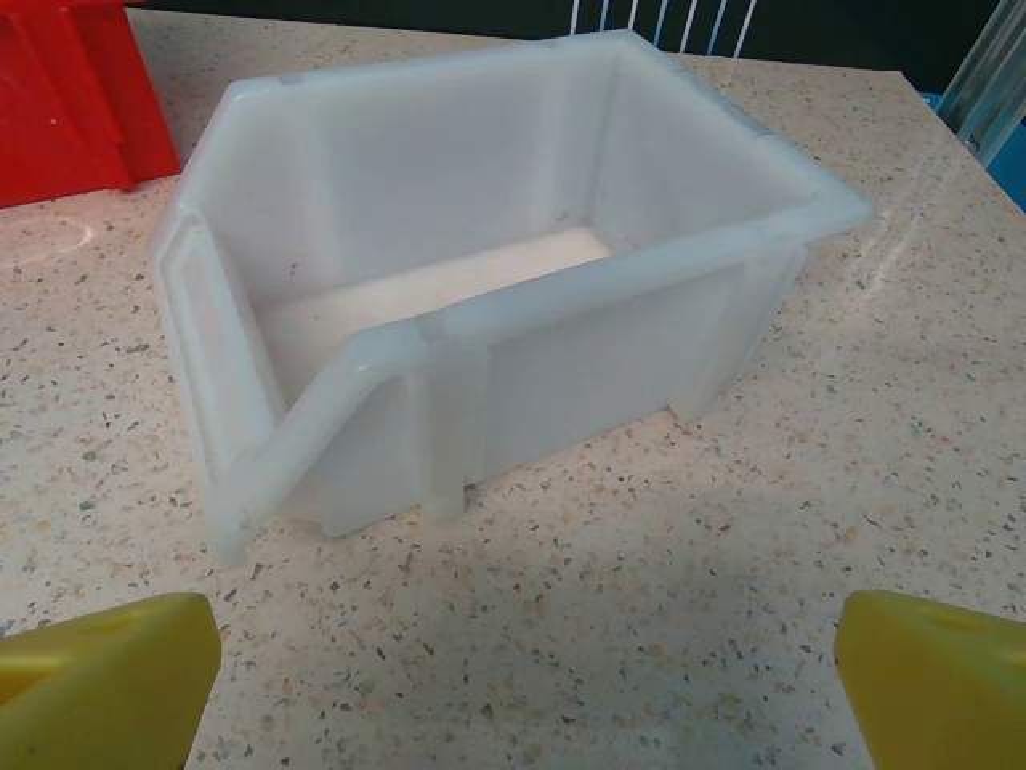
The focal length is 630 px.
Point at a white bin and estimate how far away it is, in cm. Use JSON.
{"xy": [624, 355], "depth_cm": 17.0}
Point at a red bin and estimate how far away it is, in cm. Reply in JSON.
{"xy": [74, 98], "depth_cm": 23.6}
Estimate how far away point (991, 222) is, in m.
0.313
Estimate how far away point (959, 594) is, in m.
0.182
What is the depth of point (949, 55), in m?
0.413
